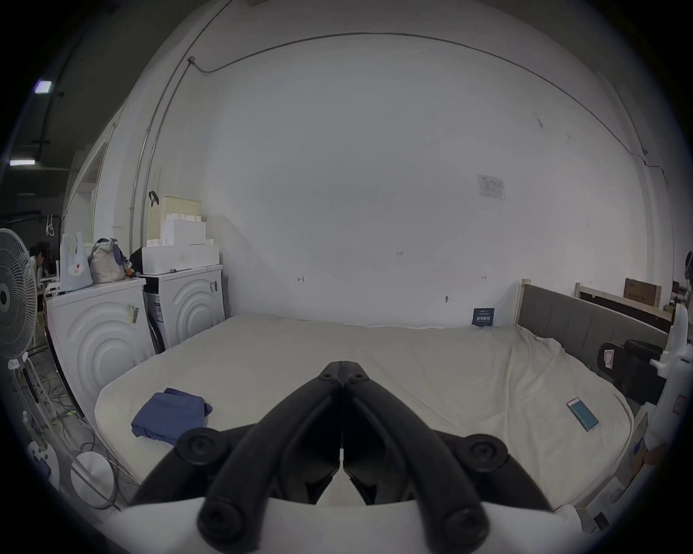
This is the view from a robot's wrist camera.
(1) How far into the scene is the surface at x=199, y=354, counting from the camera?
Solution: 722 millimeters
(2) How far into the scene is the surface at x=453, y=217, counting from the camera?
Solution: 1184 millimeters
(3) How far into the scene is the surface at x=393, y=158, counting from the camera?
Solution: 1181 millimeters
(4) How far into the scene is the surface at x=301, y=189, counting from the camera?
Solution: 1286 millimeters
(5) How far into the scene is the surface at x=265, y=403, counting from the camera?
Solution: 521 millimeters
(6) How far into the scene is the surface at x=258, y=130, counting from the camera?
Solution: 1260 millimeters
